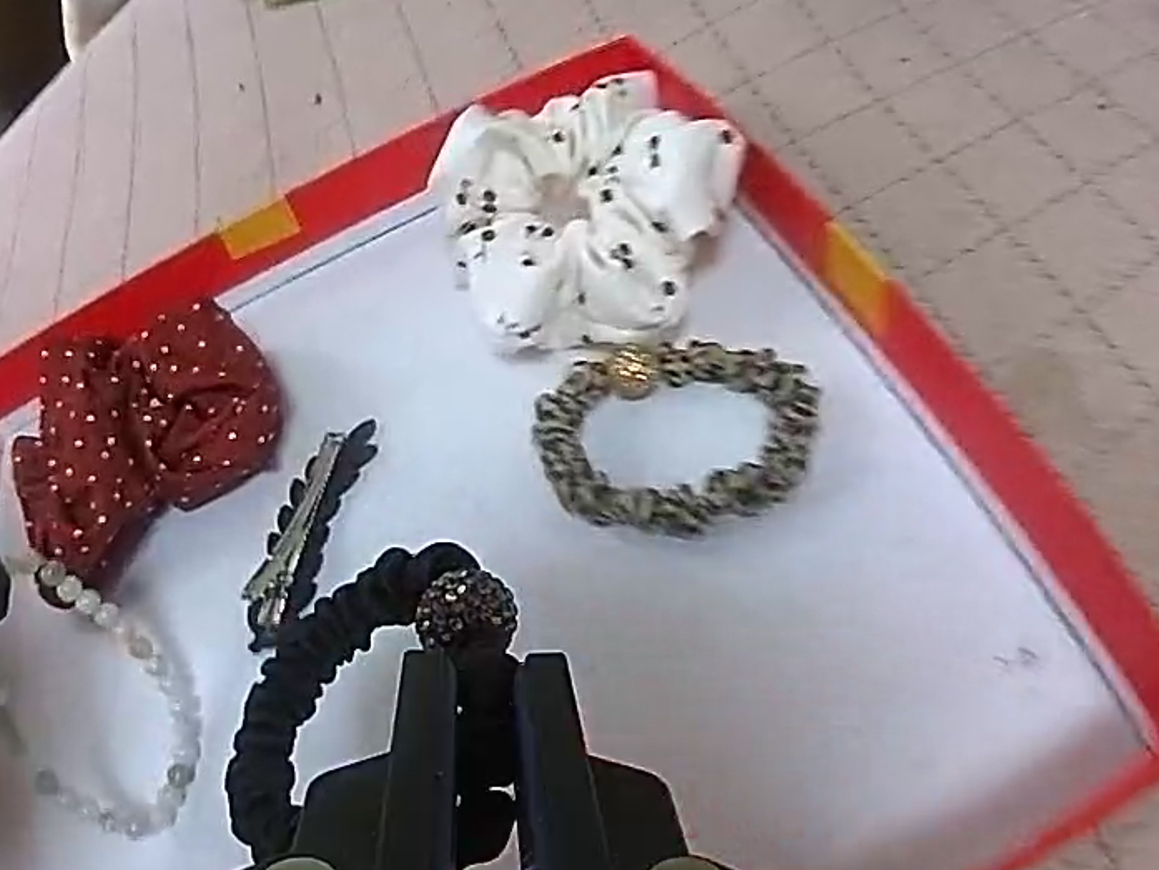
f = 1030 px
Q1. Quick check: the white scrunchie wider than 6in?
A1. no

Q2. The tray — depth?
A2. 6.9in

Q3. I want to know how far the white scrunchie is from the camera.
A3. 10.2in

